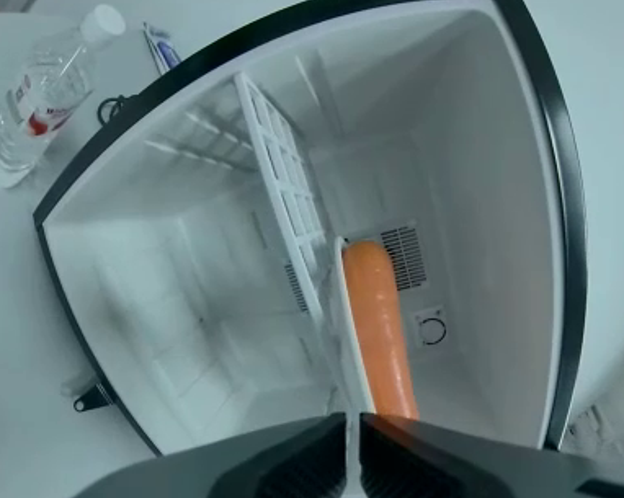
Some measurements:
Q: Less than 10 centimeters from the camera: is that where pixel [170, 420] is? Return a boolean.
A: false
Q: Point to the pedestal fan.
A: This image doesn't seem to have a pedestal fan in it.
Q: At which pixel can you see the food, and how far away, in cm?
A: [381, 332], 16 centimeters
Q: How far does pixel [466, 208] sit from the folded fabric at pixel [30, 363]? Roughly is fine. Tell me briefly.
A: I'd need a view that shows the folded fabric, and this one doesn't.
